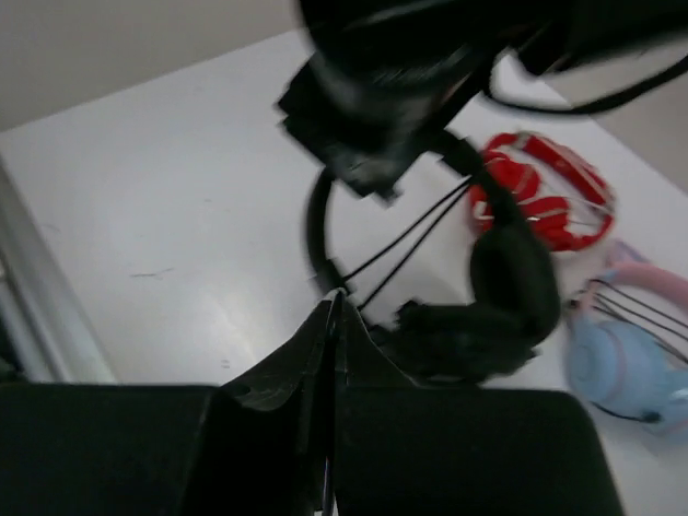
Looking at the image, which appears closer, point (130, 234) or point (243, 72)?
point (130, 234)

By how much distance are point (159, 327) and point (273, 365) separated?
1.192 feet

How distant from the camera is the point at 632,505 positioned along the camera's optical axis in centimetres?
37.5

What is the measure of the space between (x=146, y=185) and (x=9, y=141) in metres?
0.171

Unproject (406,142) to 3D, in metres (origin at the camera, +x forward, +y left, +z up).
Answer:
(0.206, -0.030, 0.056)

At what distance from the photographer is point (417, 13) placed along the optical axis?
0.111 m

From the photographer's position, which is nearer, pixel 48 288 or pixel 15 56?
pixel 48 288

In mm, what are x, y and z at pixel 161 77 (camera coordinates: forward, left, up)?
(574, 244, 242)

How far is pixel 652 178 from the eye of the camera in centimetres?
58.0

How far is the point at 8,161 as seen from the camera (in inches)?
19.09

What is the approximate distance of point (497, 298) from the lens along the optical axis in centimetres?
30.8

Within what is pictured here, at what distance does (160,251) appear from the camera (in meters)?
0.450

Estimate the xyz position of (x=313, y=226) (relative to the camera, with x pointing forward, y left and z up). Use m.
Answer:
(0.270, 0.019, 0.020)

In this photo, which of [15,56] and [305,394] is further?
[15,56]

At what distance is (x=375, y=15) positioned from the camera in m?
0.112

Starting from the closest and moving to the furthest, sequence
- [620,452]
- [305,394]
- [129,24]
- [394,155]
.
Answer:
[305,394]
[394,155]
[620,452]
[129,24]

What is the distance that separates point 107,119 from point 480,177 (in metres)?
0.457

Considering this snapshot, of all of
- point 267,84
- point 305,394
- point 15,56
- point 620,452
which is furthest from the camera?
point 267,84

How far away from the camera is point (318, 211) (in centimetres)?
26.8

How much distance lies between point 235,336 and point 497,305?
9.60 inches

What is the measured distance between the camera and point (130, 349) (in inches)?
15.72

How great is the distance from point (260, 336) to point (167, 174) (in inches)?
8.93

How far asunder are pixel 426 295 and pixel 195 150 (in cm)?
32.2
